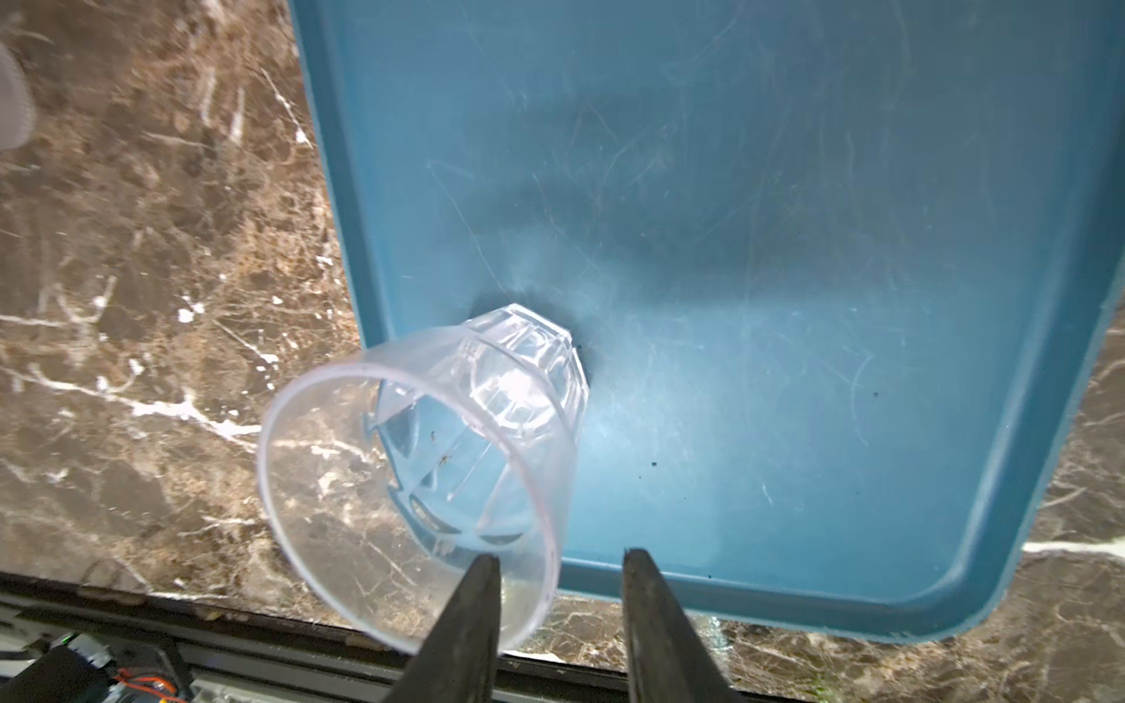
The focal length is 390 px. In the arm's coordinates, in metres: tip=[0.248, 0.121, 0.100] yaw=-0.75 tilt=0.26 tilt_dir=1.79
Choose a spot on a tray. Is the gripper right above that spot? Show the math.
Tray: at (791, 243)
Going straight down, the gripper lands at: (567, 554)
Error right in the image: about 0.063 m
Error up in the image: about 0.069 m
Image right, in the arm's axes = (cos(yaw), sin(yaw)) = (cos(-0.75), sin(-0.75)) = (0.732, -0.682)
Image up, in the arm's axes = (-sin(yaw), cos(yaw)) = (0.682, 0.732)
Move = error right * image right + error up * image up = 0.063 * (0.732, -0.682) + 0.069 * (0.682, 0.732) = (0.093, 0.008) m
Goal = tip + move = (0.248, 0.121) + (0.093, 0.008) = (0.341, 0.129) m
Distance to move = sqrt(0.093^2 + 0.008^2) = 0.093 m
Lined up (within 0.02 m)? 0.093 >= 0.02, so no
